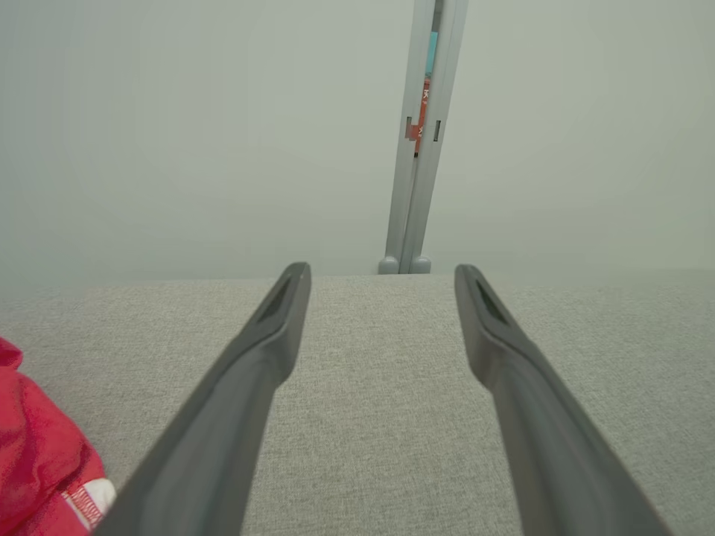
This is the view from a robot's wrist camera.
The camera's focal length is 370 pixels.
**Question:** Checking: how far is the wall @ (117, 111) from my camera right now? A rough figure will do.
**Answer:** 53 cm

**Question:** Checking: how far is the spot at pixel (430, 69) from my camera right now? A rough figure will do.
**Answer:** 57 cm

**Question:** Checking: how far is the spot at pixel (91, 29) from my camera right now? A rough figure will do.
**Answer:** 48 cm

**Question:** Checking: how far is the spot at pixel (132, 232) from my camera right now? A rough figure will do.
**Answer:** 62 cm

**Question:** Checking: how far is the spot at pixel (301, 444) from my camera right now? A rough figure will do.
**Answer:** 21 cm

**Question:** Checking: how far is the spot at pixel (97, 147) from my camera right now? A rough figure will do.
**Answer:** 55 cm

